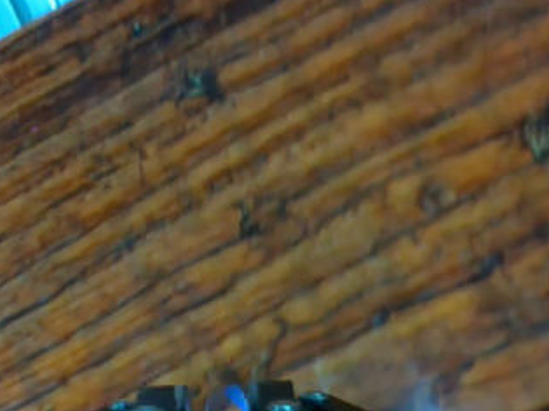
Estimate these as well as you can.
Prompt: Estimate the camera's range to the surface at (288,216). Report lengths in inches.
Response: 16.3

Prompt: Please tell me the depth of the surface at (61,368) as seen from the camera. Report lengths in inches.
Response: 16.6

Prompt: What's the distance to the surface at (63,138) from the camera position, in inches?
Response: 16.6

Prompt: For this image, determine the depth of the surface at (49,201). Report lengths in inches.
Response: 16.6

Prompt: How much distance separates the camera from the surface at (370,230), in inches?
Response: 16.2

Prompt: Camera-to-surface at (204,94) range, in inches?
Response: 16.4

